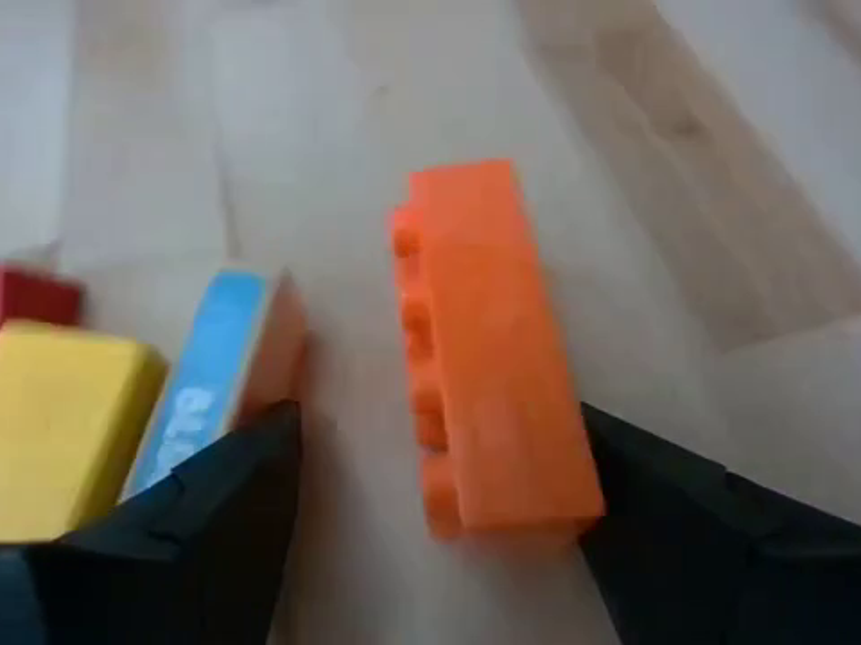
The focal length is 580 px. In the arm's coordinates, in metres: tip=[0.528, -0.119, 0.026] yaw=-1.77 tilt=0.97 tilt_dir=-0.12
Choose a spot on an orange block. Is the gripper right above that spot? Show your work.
Orange block: pixel (490, 350)
Where the gripper would land: (424, 428)
Offset right in the image ≈ 0.012 m
Offset up in the image ≈ 0.002 m
Image right, in the arm's axes = (cos(yaw), sin(yaw)) = (cos(-1.77), sin(-1.77)) = (-0.198, -0.980)
Image up, in the arm's axes = (-sin(yaw), cos(yaw)) = (0.980, -0.198)
Move = offset right × image right + offset up × image up = 0.012 × (-0.198, -0.980) + 0.002 × (0.980, -0.198) = (0.000, -0.012) m
New position = tip + move = (0.528, -0.119) + (0.000, -0.012) = (0.528, -0.131) m
Distance to move = √(0.000² + (-0.012)²) = 0.012 m
Lined up (within 0.02 m)? 0.012 < 0.02, so yes
